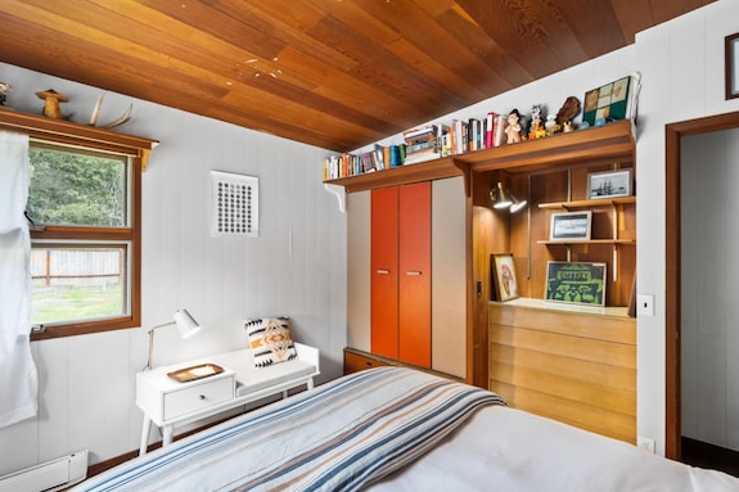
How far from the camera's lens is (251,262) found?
2.79 m

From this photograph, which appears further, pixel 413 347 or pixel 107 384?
pixel 413 347

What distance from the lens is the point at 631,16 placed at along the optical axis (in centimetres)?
180

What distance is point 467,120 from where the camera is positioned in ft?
8.70

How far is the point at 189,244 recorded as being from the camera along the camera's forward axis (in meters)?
2.45

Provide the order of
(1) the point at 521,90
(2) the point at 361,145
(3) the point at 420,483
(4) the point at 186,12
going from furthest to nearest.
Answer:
(2) the point at 361,145 → (1) the point at 521,90 → (4) the point at 186,12 → (3) the point at 420,483

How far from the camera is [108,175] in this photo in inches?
86.8

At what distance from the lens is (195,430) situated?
2447 millimetres

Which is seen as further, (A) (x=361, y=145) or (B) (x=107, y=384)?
(A) (x=361, y=145)

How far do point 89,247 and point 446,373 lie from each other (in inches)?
96.2

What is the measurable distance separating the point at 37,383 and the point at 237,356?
1.10m

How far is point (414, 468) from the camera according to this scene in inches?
42.9

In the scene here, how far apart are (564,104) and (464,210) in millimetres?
830

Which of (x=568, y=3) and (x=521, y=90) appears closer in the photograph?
(x=568, y=3)

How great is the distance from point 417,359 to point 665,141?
6.55 feet

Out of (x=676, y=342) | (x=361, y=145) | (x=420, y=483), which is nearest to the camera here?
(x=420, y=483)

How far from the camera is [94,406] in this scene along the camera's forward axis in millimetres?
2028

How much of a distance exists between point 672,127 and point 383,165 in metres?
1.72

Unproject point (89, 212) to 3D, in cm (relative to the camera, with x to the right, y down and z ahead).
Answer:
(-165, -20, 210)

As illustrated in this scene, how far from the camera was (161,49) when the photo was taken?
176 centimetres

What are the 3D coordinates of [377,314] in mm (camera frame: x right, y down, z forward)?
(61, 586, 3123)

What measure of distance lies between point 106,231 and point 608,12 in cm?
285

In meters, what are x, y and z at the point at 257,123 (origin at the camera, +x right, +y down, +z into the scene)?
(-0.84, -0.91, 2.72)
